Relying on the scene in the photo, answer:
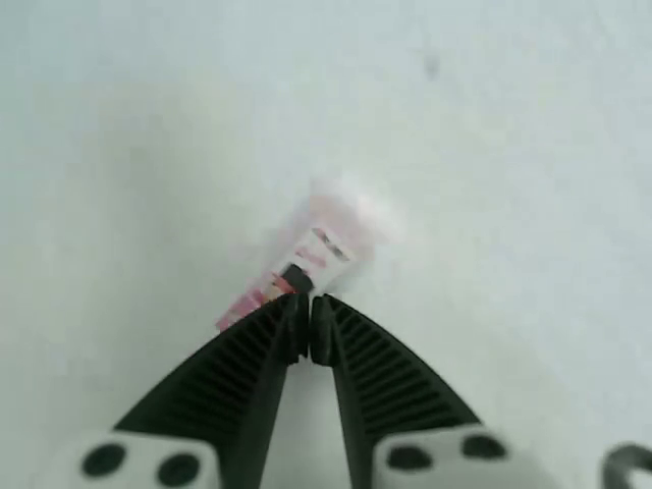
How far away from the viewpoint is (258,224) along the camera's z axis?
158 mm

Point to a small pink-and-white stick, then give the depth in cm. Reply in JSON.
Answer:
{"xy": [311, 260], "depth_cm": 15.4}

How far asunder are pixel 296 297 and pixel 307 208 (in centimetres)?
3.6

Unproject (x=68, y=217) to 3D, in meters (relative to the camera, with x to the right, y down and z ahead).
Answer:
(-0.104, -0.011, 0.179)

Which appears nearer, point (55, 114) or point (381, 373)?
point (381, 373)

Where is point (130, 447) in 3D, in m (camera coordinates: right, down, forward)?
(-0.033, 0.033, 0.075)

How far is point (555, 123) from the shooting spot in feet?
0.42

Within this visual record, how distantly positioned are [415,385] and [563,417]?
0.236ft

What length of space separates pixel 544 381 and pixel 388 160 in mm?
83

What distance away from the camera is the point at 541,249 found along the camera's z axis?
0.14m

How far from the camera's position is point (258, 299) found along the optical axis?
0.16 m

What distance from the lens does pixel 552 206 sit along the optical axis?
0.436ft

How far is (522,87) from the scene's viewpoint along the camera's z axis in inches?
5.09

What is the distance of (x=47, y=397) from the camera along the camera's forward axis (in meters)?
0.19

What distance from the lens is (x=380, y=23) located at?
13.6 cm

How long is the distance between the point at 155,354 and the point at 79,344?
0.115ft

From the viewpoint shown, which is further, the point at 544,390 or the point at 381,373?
the point at 544,390

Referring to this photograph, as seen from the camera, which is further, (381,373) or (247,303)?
(247,303)
